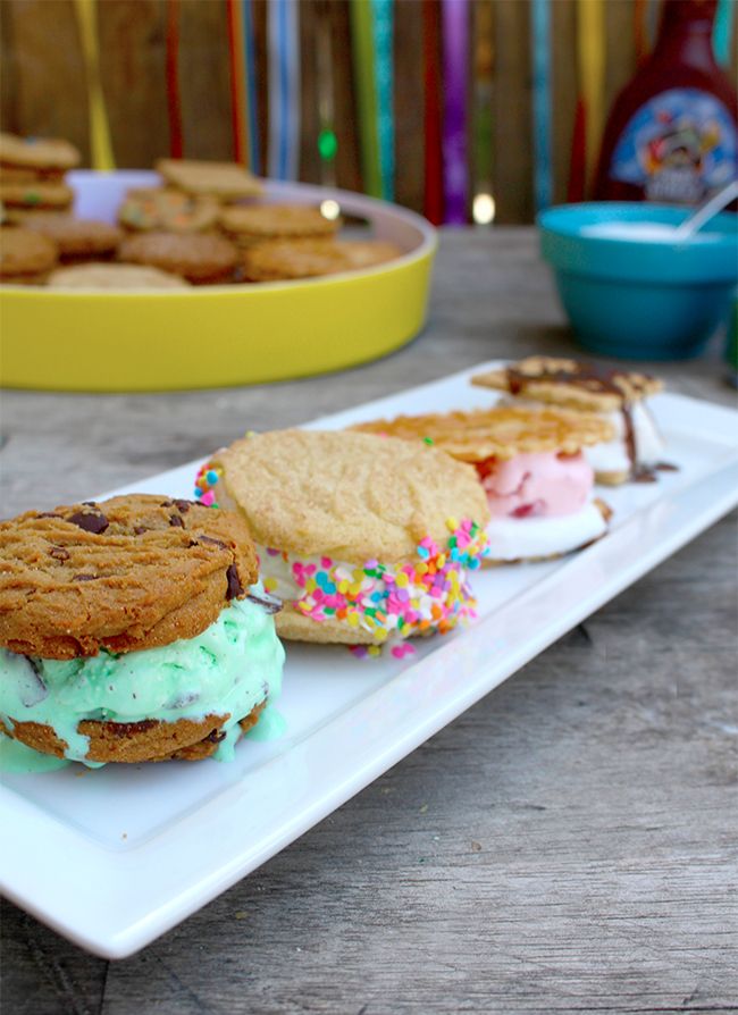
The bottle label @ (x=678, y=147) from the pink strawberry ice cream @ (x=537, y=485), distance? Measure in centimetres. 51.4
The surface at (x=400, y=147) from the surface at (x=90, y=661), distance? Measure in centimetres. 94.2
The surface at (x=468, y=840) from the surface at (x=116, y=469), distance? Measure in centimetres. 29.8
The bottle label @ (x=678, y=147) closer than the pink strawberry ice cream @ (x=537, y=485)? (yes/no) No
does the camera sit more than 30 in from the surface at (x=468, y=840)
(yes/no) No
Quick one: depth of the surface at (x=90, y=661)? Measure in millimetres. 485
